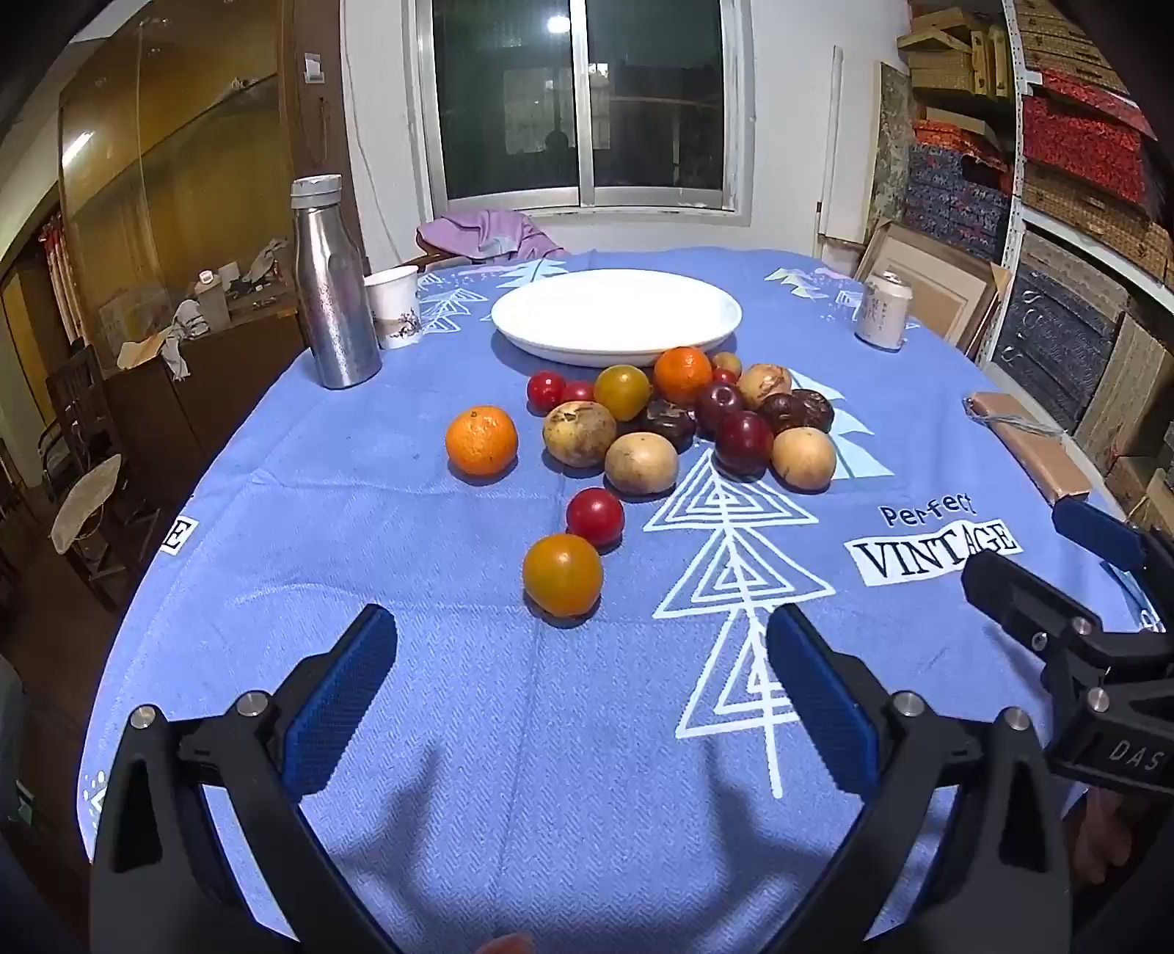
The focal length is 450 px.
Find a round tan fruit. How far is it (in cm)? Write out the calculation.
Pixel: (580, 428)
Opposite edges: (543, 434), (615, 434)
Apparent span = 615 - 543 = 72 px
Physical span ≈ 4.5 cm
Depth = focal length * physical span / apparent span = 450 * 4.5 / 72 = 28.1 cm
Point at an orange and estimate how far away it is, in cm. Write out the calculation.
Pixel: (483, 435)
Opposite edges: (450, 457), (514, 425)
Apparent span = sqrt((514 - 450)^2 + (457 - 425)^2) = 72 px
Physical span ≈ 4.5 cm
Depth = focal length * physical span / apparent span = 450 * 4.5 / 72 = 28.1 cm
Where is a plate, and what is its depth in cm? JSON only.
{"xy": [609, 316], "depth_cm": 48.2}
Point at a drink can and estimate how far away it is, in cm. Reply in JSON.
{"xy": [882, 312], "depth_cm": 41.5}
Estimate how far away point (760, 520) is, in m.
0.252
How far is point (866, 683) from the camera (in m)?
0.069
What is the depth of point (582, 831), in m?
0.131
